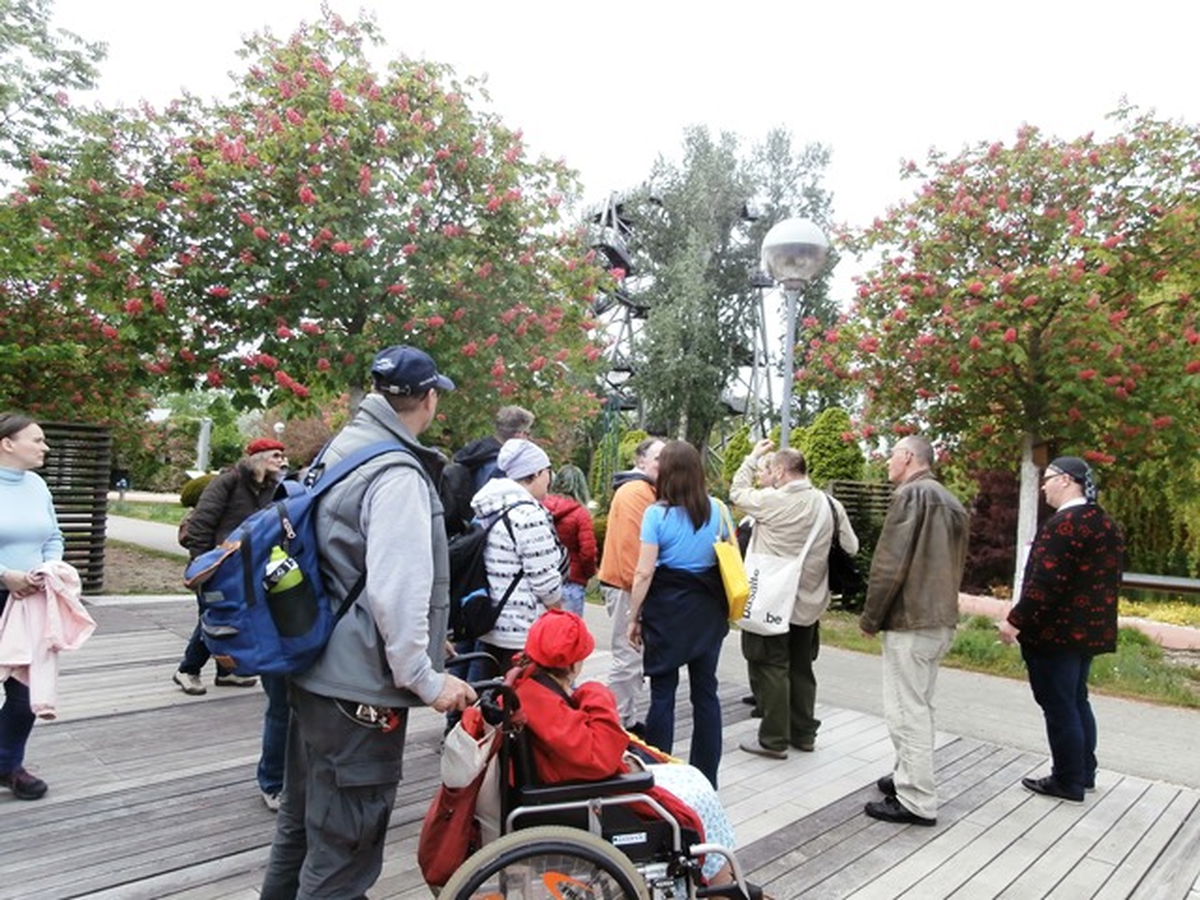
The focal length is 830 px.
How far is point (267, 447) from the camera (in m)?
5.345
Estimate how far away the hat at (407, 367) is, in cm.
238.0
